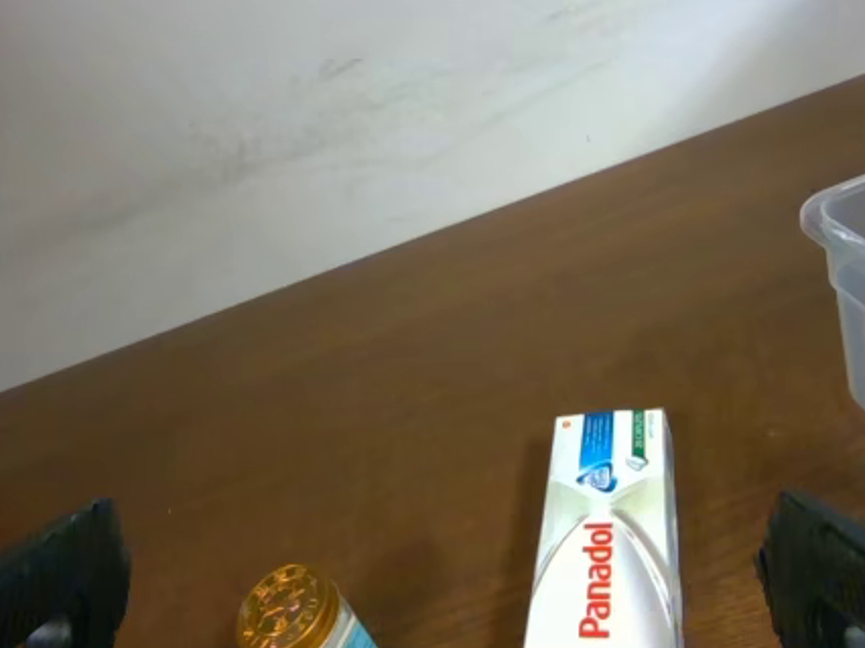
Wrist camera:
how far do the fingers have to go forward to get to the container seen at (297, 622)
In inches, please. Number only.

3.3

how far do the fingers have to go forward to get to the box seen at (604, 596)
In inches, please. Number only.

3.6

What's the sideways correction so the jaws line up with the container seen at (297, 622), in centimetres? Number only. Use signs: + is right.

-5.2

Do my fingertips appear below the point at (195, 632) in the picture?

no

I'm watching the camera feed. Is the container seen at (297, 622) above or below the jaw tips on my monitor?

below

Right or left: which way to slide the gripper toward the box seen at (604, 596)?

right

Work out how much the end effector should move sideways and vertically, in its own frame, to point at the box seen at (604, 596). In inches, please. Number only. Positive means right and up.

(2.2, -5.0)

